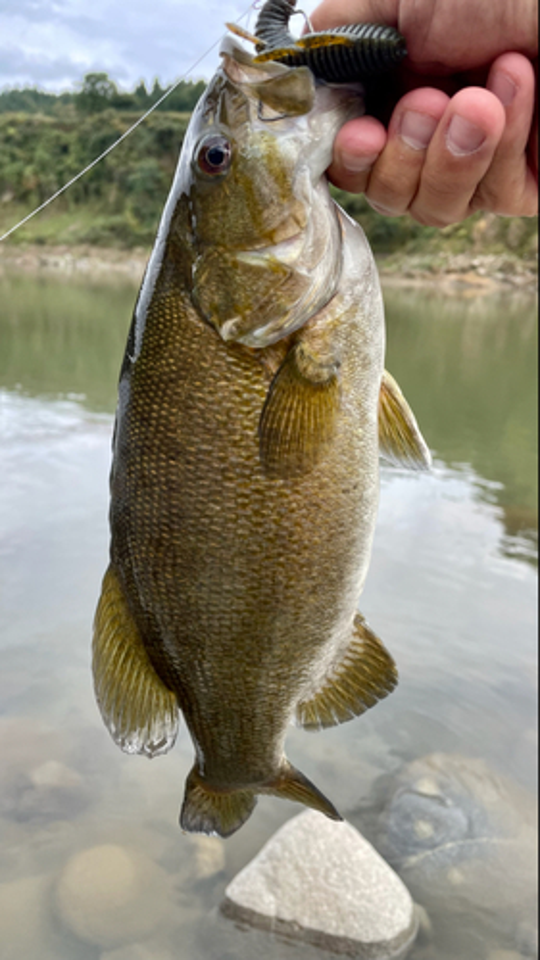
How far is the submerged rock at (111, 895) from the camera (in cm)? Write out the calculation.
Edges: (55, 898), (165, 898)
True size ~ 6.5 cm
Size in pixels = 165 - 55 = 110 px
Focal length ~ 800 px
Depth = focal length * true size / size in pixels = 800 * 6.5 / 110 = 47.3 cm
